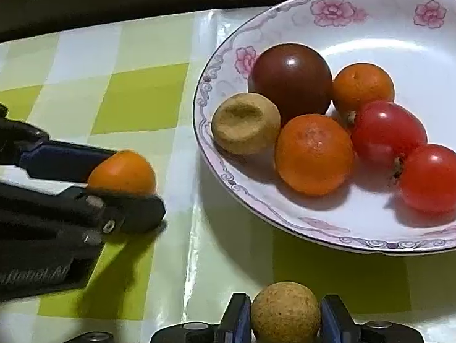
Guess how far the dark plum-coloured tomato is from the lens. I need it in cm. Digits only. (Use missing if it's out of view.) 20.1
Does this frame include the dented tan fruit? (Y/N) Y
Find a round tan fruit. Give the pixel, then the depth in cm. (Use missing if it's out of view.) (284, 317), 13.5 cm
